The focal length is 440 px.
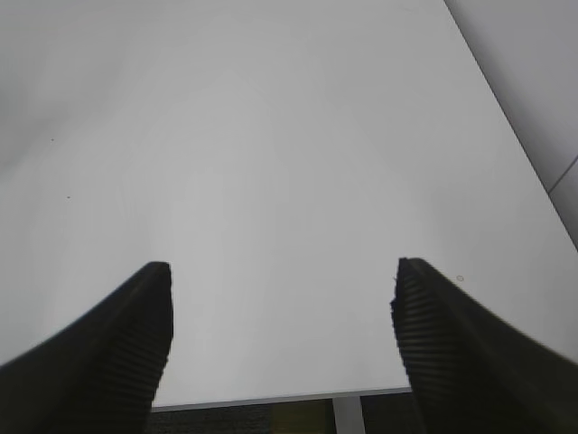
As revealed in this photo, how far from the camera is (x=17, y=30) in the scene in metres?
0.61

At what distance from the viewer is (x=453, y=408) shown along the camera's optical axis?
8.7 centimetres

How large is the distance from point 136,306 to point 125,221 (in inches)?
13.77

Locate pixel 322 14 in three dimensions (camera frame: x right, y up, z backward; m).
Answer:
(0.043, 0.254, -0.607)

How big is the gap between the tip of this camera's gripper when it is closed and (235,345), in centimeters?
24.8

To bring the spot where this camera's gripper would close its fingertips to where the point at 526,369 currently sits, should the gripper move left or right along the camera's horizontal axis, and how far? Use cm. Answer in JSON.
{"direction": "right", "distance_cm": 3.8}

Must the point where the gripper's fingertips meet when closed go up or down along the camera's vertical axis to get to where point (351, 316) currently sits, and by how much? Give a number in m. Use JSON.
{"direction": "down", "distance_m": 0.068}

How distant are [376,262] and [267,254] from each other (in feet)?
0.31

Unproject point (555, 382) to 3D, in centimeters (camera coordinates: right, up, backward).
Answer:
(3.9, -2.7, -6.6)

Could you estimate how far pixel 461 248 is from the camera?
388 mm

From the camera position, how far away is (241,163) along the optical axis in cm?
45.7

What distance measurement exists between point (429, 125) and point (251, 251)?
237 millimetres

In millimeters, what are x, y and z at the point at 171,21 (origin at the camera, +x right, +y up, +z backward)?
(-164, 245, -611)

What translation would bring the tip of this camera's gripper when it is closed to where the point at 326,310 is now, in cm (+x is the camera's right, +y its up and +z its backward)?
(3.0, -6.4, -24.0)

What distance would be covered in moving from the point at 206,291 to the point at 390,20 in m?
0.43

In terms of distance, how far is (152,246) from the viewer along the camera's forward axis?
0.41m

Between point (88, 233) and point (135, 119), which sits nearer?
point (88, 233)

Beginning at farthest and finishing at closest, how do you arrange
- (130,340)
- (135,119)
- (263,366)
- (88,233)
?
(135,119) > (88,233) > (263,366) > (130,340)

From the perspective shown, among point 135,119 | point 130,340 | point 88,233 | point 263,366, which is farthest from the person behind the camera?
point 135,119

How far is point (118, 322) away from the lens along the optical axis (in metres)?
0.09

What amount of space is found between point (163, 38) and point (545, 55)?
1.495 feet

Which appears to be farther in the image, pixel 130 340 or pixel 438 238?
pixel 438 238

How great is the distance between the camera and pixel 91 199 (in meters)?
0.44

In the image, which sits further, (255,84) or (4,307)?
(255,84)

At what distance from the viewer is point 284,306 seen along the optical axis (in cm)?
36.5

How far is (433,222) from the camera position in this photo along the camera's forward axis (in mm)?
404

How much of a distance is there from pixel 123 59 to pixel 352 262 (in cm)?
39.7
